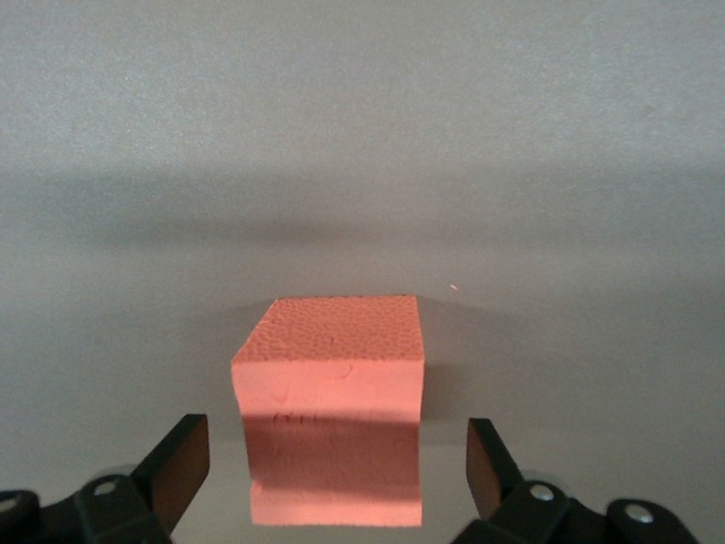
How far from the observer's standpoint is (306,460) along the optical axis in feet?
0.458

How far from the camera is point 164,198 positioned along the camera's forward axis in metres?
0.177

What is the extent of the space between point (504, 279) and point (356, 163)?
74mm

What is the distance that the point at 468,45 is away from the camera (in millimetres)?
154

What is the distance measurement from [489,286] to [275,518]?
0.379 feet

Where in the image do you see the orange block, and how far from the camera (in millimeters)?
[330, 409], 134 millimeters

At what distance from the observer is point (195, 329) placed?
0.630 feet

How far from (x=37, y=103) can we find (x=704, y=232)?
262 mm

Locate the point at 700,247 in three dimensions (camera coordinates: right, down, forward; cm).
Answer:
(12.9, -1.1, 16.8)

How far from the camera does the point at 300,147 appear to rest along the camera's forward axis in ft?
0.549

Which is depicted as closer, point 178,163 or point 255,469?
point 255,469

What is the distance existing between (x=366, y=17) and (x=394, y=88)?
26 mm

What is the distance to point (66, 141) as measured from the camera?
173 mm

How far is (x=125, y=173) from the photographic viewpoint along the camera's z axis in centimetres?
17.5

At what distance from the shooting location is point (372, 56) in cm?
15.7

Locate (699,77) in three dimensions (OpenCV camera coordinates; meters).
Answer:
(0.116, -0.070, 0.152)

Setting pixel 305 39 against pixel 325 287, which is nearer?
pixel 305 39

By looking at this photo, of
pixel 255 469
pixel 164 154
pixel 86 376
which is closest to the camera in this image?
pixel 255 469
